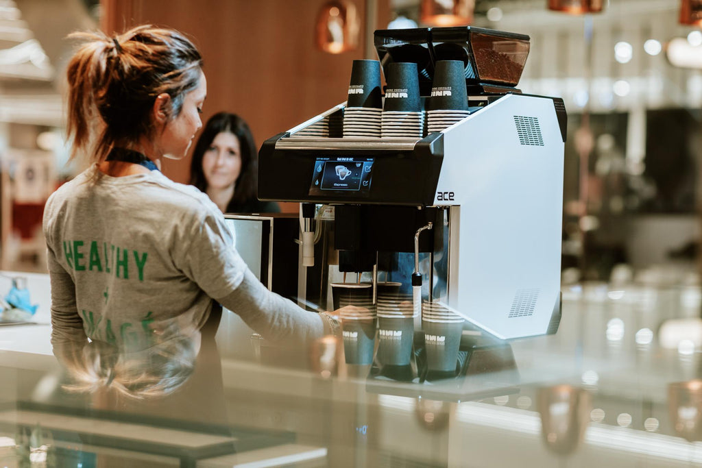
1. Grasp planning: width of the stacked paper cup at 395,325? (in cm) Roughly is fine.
7cm
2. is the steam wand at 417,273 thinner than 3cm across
yes
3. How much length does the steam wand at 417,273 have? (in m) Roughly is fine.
0.17m
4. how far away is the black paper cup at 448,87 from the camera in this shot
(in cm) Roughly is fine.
222cm
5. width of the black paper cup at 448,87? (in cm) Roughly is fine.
6cm
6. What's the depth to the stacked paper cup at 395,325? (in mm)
2172mm
